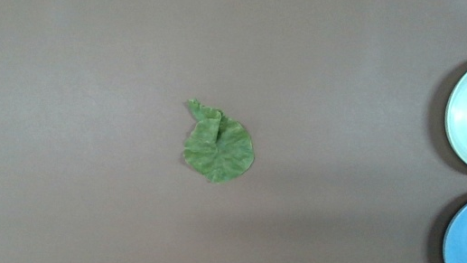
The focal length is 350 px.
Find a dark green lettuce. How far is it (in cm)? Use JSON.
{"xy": [218, 145], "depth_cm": 58.5}
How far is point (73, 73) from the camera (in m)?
0.581
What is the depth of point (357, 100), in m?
0.578
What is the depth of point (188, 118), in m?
0.586
